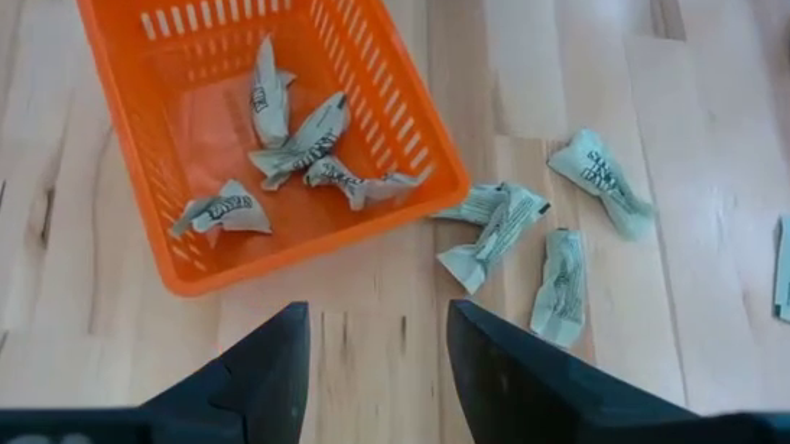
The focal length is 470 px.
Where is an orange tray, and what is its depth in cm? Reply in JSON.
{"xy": [179, 26], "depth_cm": 22.8}
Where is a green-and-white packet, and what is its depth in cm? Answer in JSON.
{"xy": [584, 162], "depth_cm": 24.1}
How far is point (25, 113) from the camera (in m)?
0.22
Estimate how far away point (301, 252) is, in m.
0.16
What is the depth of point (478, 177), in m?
0.24
